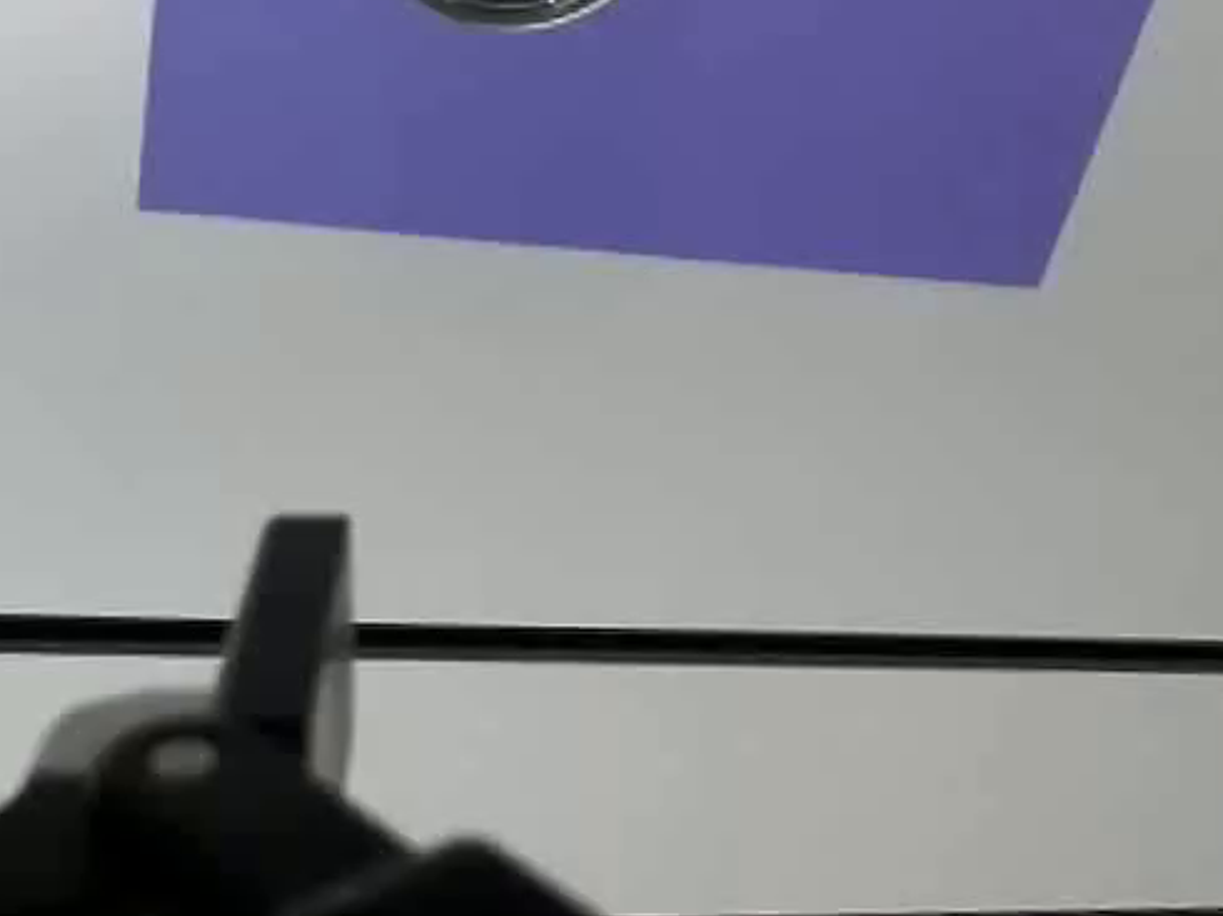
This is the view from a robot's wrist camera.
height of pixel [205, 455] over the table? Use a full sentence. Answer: Relative to the table, the height of pixel [205, 455] is 0.0 cm.
